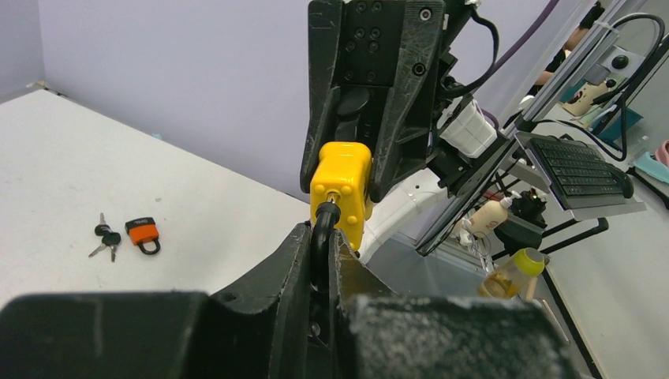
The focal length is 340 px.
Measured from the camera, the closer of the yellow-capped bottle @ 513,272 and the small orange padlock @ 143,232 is the small orange padlock.
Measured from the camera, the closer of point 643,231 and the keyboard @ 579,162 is the keyboard @ 579,162.
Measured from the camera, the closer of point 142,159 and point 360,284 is point 360,284.
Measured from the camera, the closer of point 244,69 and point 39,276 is point 39,276.
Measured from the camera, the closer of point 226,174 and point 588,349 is point 226,174.
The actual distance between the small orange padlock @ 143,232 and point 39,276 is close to 0.149 m.
